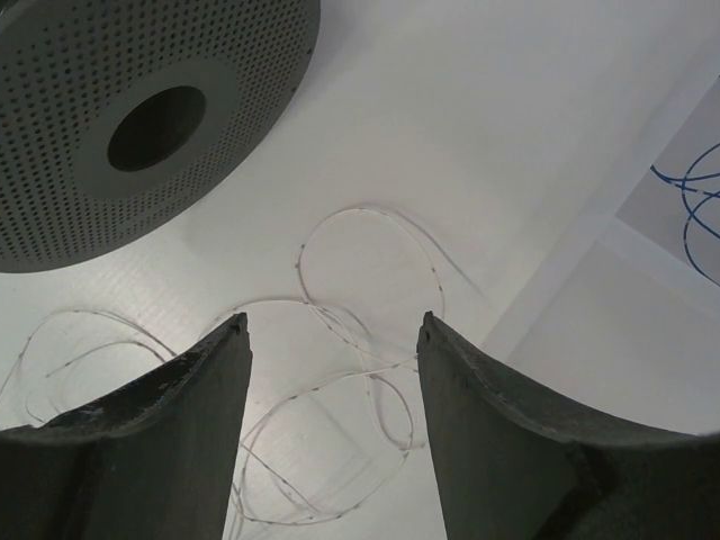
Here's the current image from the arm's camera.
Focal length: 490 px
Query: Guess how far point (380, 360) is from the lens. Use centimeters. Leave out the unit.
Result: 32.0
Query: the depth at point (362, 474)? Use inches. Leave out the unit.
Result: 12.7
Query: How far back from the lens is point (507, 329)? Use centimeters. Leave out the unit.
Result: 31.4
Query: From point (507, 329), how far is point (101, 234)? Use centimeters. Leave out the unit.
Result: 24.5
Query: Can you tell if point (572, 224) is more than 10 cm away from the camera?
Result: yes
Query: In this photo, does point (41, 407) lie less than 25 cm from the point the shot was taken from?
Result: no
